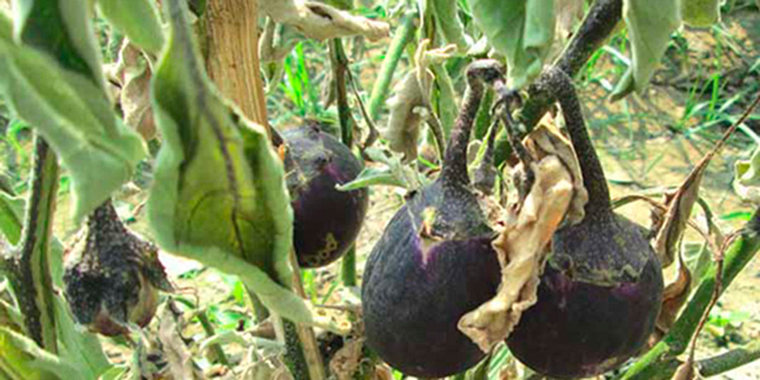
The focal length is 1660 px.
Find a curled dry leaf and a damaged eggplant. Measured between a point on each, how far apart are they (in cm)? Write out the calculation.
Curled dry leaf: at (528, 235), depth ~ 76.5 cm
Damaged eggplant: at (320, 195), depth ~ 94.4 cm
Difference in the image plane ~ 10.4 cm
Depth difference = 94.4 - 76.5 = 17.9 cm
Distance = sqrt(difference in the image plane**2 + depth difference**2) = sqrt(10.4**2 + 17.9**2) = 20.7 cm
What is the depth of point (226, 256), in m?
0.674
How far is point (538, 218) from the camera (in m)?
0.766
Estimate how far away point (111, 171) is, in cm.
60.9
